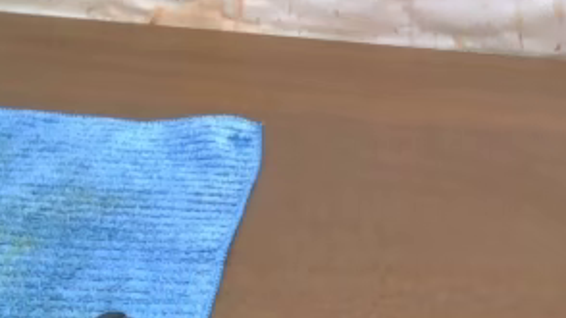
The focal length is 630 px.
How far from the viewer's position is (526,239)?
36.8cm

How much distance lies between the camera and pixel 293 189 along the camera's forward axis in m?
0.407

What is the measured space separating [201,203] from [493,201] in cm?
18.7

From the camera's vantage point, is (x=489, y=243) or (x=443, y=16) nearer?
(x=489, y=243)

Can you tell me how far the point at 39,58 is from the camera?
54.7 cm

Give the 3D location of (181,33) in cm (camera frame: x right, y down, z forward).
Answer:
(-9.1, -11.8, 60.1)

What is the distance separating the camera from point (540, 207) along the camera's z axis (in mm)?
396

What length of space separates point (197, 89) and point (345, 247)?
0.211 meters

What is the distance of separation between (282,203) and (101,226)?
0.103m

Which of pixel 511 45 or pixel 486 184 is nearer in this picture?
pixel 486 184

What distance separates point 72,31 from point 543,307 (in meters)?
0.465

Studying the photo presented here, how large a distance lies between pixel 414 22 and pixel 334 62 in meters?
0.098

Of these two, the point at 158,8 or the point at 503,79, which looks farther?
the point at 158,8

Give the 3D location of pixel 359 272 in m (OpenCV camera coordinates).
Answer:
(0.043, 0.062, 0.346)

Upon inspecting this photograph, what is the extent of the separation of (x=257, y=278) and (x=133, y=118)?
0.606 ft

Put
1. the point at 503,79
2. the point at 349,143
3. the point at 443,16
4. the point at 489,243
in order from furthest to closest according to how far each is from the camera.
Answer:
the point at 443,16 > the point at 503,79 > the point at 349,143 > the point at 489,243

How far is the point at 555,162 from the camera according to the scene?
1.437 ft

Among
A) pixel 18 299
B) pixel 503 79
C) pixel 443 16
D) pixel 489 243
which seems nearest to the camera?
pixel 18 299

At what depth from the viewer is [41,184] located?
402mm

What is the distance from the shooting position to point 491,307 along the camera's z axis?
32.6 cm

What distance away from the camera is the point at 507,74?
1.837 ft

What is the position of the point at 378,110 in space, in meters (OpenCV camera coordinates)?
(0.077, -0.039, 0.493)

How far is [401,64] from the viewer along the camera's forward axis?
1.860ft
